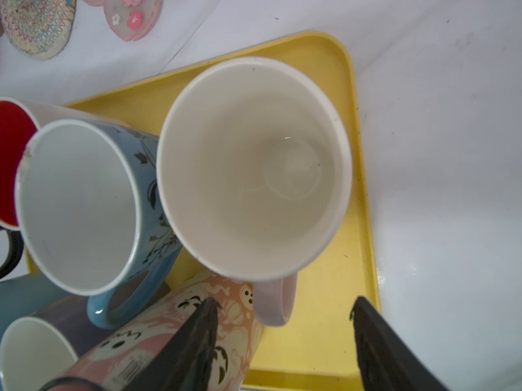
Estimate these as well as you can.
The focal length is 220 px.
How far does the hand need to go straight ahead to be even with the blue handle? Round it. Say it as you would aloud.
two centimetres
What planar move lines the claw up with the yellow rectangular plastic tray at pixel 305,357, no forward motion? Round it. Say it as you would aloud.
right two centimetres, then down thirteen centimetres
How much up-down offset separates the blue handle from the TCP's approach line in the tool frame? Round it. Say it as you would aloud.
down four centimetres
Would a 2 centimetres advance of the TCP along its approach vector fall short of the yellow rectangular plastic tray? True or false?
true
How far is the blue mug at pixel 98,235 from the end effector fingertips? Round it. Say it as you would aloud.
thirteen centimetres
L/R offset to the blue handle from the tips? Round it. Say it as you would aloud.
left ten centimetres
